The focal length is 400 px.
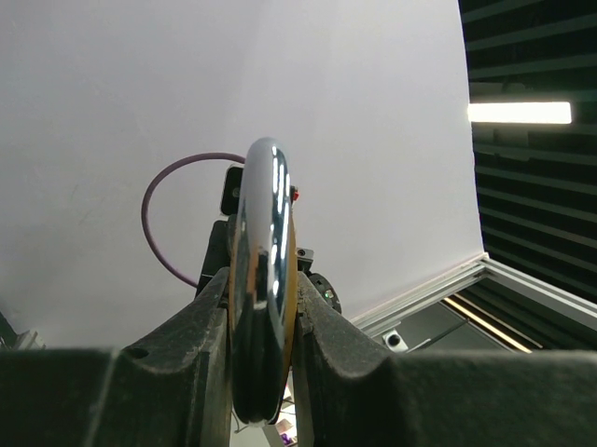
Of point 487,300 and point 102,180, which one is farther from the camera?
point 487,300

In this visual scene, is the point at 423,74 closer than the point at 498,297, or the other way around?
the point at 423,74

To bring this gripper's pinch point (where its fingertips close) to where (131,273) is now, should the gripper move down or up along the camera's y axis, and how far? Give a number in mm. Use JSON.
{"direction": "down", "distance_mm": 72}

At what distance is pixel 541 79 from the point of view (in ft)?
6.991

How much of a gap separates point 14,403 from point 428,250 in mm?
947

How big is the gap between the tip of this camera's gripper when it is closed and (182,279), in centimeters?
64.2

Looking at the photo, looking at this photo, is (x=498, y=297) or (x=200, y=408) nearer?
(x=200, y=408)

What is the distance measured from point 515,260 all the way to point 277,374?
3.349 metres

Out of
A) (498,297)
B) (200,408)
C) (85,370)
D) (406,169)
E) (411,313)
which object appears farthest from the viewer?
(498,297)

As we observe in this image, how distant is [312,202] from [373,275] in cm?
23.0

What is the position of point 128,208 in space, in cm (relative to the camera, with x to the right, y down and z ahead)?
(-29.6, -2.7, 68.1)

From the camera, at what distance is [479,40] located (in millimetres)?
2329

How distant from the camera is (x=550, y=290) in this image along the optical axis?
812 mm

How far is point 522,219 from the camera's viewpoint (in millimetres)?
2785

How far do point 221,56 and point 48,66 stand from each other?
0.267 metres

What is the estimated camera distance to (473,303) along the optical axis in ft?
11.898

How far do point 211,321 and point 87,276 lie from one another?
27.54 inches

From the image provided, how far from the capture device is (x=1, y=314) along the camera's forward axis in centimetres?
63.1

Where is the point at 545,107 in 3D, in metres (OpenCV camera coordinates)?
(1.212, -0.572, 2.067)

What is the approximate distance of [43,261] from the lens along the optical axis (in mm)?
657

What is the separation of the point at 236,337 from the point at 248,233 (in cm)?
2.7

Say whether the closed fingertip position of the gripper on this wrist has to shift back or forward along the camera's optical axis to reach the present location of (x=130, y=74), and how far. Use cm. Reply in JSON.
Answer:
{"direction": "forward", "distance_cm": 47.7}

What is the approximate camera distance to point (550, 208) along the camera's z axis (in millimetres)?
2521

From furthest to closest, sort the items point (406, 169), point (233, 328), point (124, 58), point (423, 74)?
point (406, 169) → point (423, 74) → point (124, 58) → point (233, 328)

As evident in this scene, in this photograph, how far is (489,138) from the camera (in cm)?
263.7

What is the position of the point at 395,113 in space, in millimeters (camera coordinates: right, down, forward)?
(182, -210, 783)

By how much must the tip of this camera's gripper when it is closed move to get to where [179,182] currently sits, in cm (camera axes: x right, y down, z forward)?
(-19.6, -9.2, 54.8)
